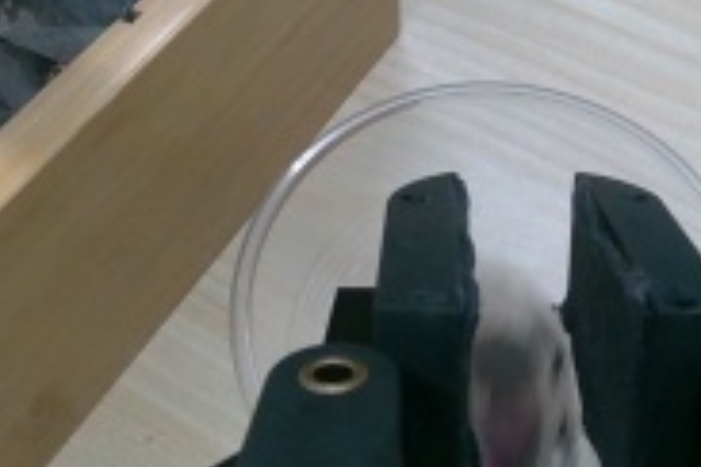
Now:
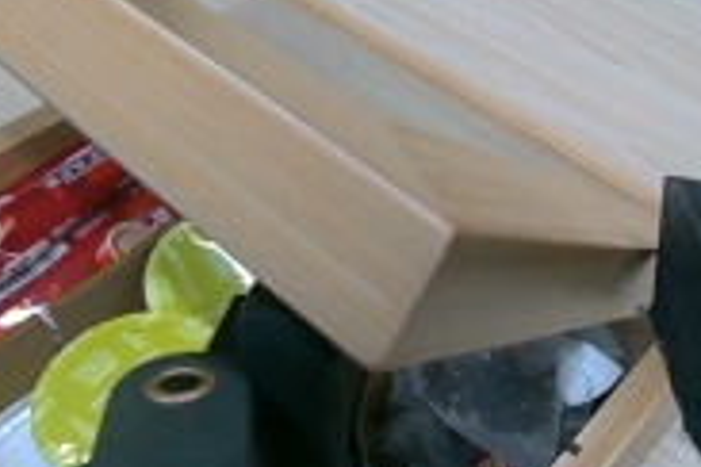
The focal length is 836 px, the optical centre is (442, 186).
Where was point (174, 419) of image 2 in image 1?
on the gripper
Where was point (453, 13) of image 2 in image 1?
out of view
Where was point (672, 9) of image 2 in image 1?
out of view
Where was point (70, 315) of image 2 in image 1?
out of view
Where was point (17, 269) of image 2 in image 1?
out of view
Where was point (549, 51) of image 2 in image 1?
out of view
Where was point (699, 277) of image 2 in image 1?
on the gripper
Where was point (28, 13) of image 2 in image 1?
out of view
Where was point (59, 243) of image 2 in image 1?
out of view
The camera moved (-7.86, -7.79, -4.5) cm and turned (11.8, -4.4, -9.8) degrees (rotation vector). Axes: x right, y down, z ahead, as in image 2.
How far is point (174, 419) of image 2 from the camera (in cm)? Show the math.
Same point in image 1: it moves with the camera, so can't triangulate
Estimated depth ~ 6.4 cm
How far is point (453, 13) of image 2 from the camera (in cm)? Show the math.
Same point in image 1: out of view, so can't triangulate
Estimated depth ~ 48.3 cm
